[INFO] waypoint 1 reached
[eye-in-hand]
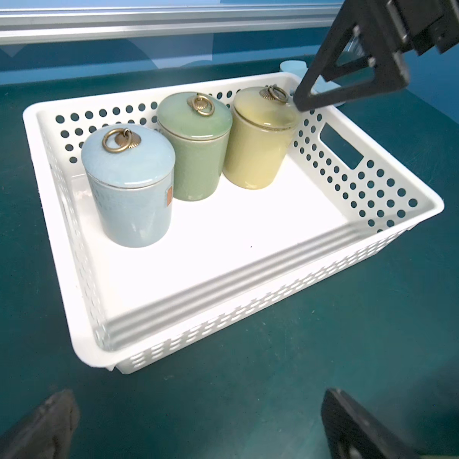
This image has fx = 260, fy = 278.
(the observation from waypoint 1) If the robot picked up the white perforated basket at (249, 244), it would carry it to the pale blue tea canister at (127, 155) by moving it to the left in the frame.
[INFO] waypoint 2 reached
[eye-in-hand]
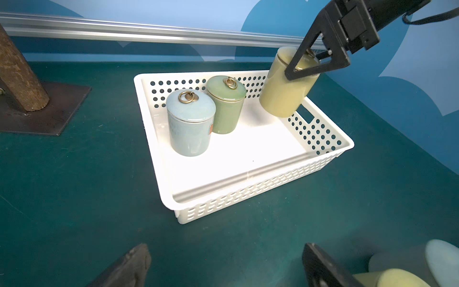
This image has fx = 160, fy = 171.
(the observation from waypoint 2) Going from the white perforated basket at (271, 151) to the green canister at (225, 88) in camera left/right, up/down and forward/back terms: 10 centimeters left, 10 centimeters up and 6 centimeters back.
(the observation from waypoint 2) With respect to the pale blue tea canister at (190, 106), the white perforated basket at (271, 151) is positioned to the right in the frame.
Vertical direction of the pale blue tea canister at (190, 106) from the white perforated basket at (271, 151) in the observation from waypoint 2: up
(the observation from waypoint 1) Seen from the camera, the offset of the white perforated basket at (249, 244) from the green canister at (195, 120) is 6 centimeters right, 11 centimeters down and 4 centimeters forward.
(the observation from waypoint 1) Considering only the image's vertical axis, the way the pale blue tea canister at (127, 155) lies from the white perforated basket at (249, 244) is up.
